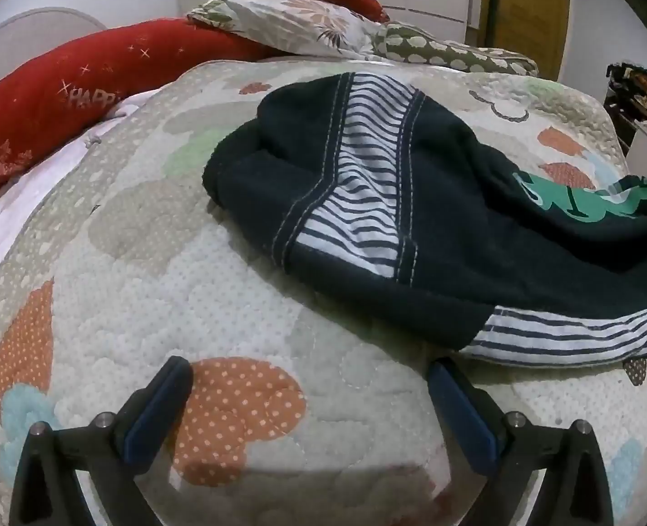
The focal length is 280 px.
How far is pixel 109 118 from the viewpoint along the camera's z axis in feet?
1.298

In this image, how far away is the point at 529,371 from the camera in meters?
0.092

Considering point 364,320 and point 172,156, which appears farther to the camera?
point 172,156

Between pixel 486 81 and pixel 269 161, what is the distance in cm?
52.1

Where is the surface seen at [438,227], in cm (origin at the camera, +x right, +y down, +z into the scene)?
(4.9, -1.5, 11.1)

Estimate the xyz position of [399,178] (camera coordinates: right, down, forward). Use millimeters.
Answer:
(36, -40, 125)

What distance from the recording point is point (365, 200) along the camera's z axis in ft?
0.387

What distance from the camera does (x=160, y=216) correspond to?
155 mm

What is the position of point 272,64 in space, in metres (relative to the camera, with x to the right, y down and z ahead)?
(-0.091, -0.377, 0.424)

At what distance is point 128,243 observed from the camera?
0.140 m

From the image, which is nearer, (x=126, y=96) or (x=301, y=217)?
(x=301, y=217)

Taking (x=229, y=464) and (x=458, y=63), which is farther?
(x=458, y=63)

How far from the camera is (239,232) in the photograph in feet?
0.473

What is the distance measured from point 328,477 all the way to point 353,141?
0.146 m

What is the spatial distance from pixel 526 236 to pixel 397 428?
12.2cm

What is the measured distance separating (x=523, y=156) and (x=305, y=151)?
23.5 cm

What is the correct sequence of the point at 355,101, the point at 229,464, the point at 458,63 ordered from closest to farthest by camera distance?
the point at 229,464 → the point at 355,101 → the point at 458,63

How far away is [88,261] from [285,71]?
0.400 metres

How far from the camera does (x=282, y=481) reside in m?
0.071

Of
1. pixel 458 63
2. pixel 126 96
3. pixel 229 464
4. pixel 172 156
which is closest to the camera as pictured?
pixel 229 464

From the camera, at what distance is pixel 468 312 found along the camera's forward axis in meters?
0.087

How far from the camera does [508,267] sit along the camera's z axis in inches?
3.70
